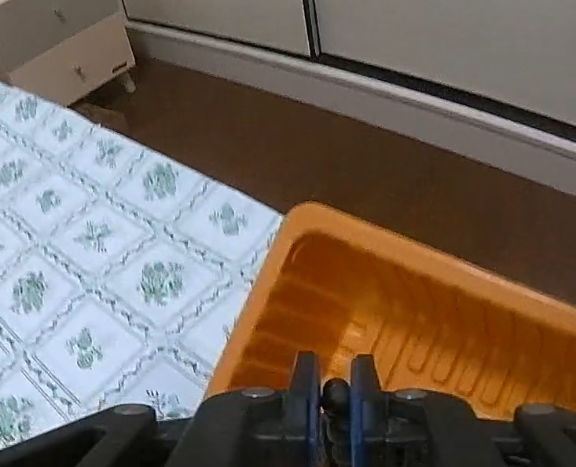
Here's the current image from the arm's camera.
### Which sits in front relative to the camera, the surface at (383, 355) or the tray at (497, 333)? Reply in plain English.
The nearer one is the tray at (497, 333).

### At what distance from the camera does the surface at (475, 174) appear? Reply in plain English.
The camera is 1.303 meters from the surface at (475, 174).

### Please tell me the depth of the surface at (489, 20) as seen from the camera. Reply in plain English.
1.106 meters from the camera.

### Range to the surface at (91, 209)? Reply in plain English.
Its depth is about 0.555 meters.

